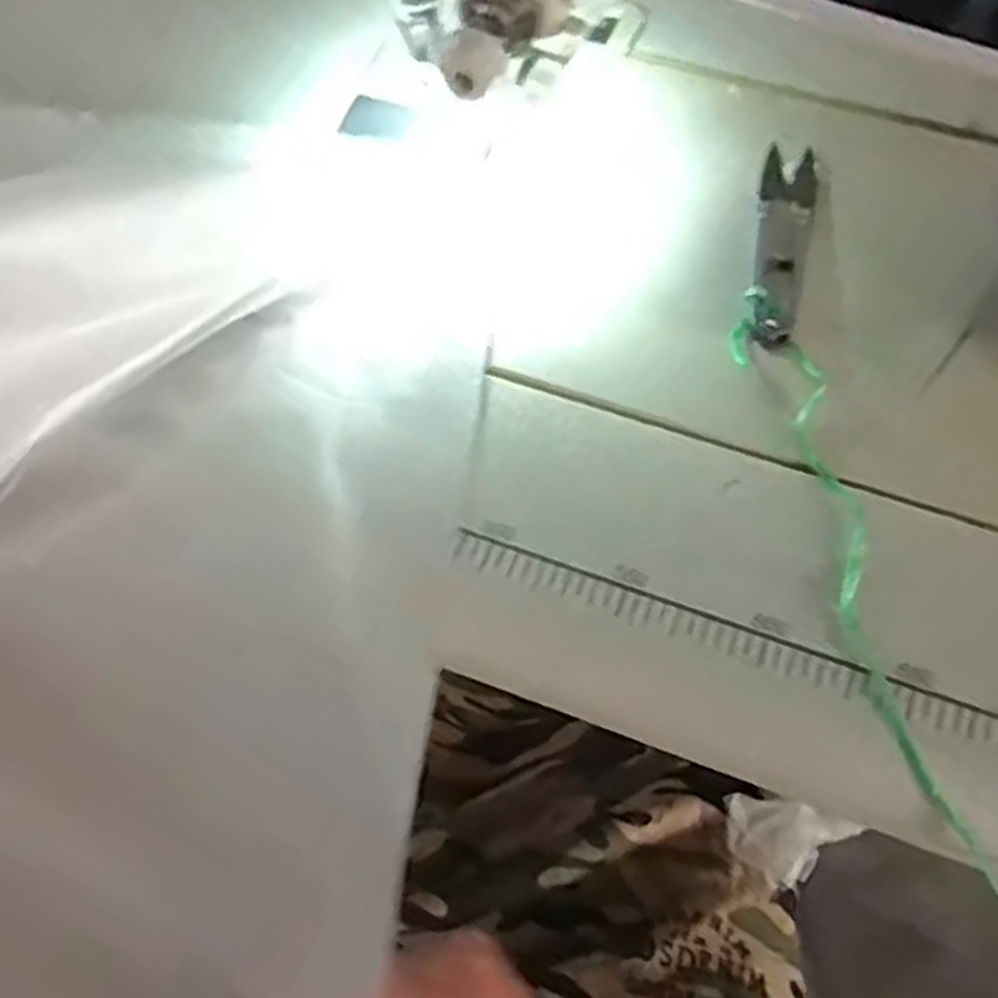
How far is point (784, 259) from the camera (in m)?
0.382
